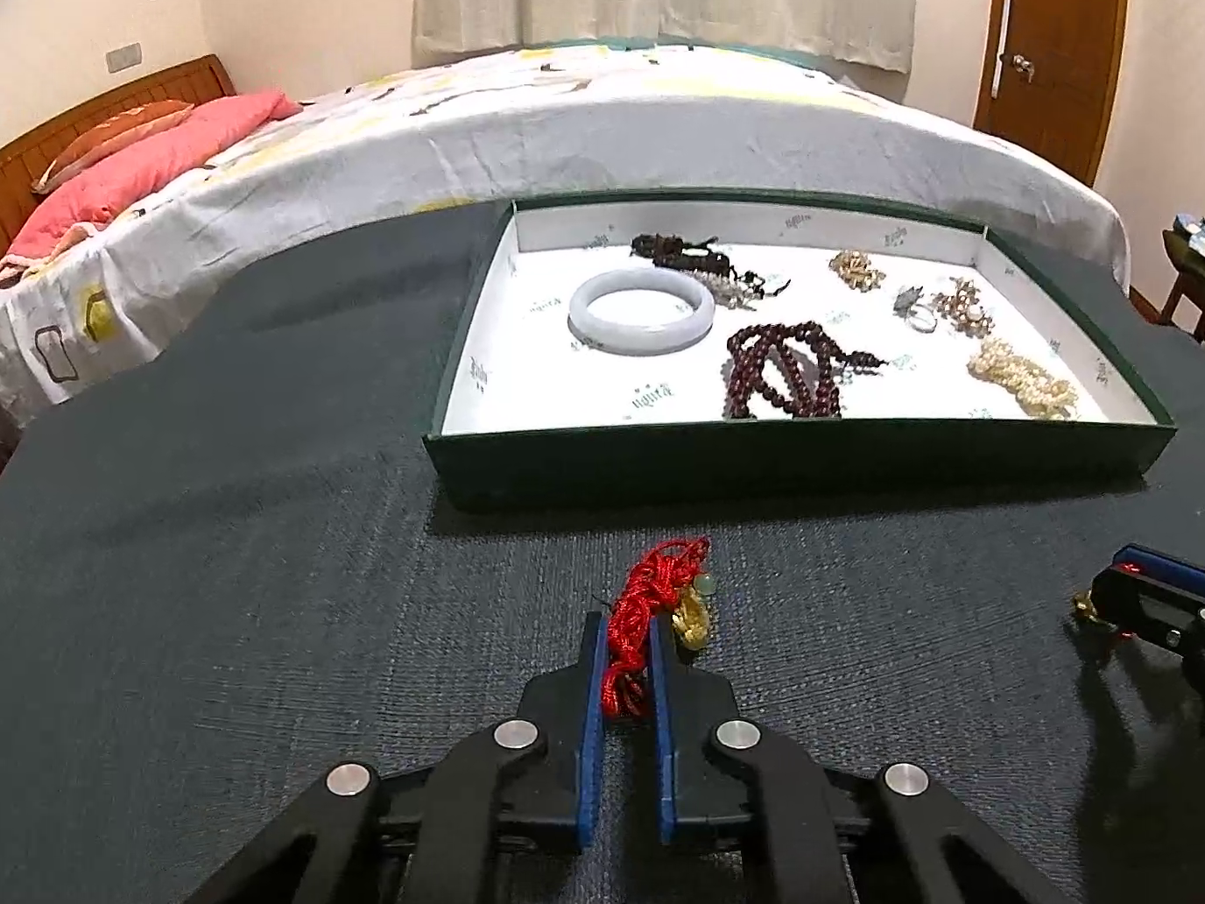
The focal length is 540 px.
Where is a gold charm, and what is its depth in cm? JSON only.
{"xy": [689, 617], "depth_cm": 12.7}
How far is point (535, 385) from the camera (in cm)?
21.5
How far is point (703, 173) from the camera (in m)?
0.42
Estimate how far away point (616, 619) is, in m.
0.12
